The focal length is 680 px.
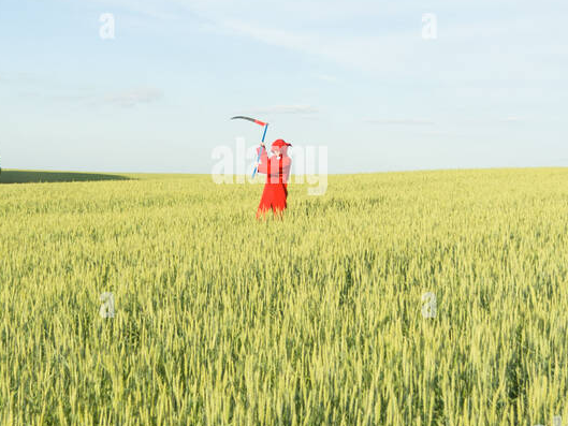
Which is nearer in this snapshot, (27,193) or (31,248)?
(31,248)

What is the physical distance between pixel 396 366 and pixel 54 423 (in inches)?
76.3

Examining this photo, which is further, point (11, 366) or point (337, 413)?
point (11, 366)

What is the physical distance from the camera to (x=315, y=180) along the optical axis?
36649 millimetres

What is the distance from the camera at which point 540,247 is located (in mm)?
9513

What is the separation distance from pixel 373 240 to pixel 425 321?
4852mm

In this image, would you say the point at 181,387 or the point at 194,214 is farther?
the point at 194,214

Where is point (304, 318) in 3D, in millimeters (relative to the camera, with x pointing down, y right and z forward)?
(818, 155, 5300)

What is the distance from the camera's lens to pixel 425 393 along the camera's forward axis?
349 centimetres

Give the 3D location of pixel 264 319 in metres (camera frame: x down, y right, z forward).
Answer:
(0.84, -0.16, 5.40)

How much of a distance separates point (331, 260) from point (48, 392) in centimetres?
496

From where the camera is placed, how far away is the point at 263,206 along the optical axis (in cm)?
1365

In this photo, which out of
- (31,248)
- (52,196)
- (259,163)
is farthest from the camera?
(52,196)

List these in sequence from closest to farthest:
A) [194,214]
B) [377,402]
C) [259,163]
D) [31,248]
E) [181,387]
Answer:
[377,402] < [181,387] < [31,248] < [259,163] < [194,214]

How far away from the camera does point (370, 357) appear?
13.7 feet

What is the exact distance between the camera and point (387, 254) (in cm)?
883

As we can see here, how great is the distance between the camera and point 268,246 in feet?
31.1

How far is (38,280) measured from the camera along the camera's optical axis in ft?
24.0

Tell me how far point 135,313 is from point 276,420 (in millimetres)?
2812

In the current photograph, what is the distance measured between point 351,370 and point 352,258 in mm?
4650

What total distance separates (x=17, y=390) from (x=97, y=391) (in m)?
0.44

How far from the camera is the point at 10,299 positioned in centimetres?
626

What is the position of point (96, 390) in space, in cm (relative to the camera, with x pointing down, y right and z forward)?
(96, -102, 369)
